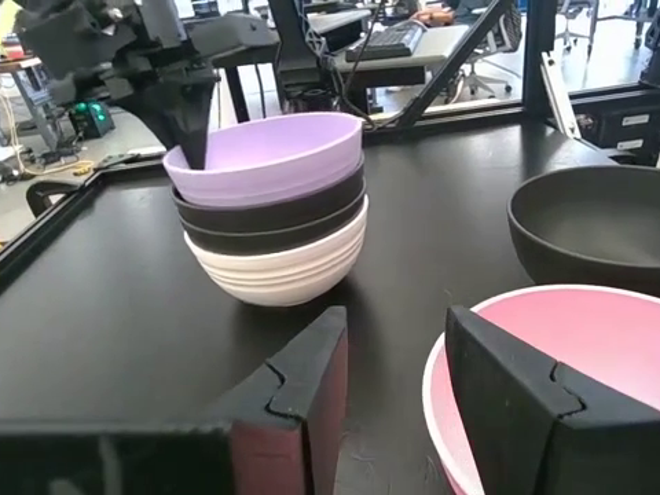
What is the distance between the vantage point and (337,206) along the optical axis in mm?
310

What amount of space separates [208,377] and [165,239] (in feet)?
0.820

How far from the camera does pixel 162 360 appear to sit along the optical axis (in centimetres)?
34.7

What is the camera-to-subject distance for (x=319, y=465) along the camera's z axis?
0.070 meters

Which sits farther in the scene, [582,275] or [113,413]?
[113,413]

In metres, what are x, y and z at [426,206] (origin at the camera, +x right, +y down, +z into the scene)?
(0.110, -0.046, 0.499)

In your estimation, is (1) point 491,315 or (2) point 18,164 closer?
(1) point 491,315

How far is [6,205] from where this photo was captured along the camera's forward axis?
3264mm

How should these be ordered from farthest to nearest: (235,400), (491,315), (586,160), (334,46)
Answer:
1. (334,46)
2. (586,160)
3. (491,315)
4. (235,400)

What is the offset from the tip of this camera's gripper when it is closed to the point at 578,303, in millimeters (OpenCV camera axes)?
(116, 10, 120)

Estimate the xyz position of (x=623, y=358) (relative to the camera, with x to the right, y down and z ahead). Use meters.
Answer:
(0.156, 0.059, 0.225)

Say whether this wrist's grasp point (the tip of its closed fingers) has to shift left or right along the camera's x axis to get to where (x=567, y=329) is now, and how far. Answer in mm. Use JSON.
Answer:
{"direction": "right", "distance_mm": 112}

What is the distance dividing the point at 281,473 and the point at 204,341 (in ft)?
1.077

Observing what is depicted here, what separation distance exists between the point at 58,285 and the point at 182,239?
130 mm

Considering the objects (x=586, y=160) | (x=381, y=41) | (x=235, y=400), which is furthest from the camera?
(x=381, y=41)

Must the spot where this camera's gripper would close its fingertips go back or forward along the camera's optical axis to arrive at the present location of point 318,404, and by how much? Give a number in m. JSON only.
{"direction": "back", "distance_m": 0.042}

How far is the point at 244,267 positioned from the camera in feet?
1.018

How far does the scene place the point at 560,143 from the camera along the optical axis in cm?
60.3

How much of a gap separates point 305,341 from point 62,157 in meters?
4.676

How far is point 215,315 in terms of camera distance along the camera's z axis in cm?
38.6

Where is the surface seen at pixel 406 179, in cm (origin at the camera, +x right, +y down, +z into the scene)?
(10.0, -8.9, 57.8)

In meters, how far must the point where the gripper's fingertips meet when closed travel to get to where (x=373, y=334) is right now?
0.230

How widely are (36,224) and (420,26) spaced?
3.856 ft

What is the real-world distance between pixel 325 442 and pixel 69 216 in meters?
0.663

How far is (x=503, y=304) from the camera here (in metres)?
0.232

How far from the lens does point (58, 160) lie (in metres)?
4.026

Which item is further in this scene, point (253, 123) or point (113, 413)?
point (253, 123)
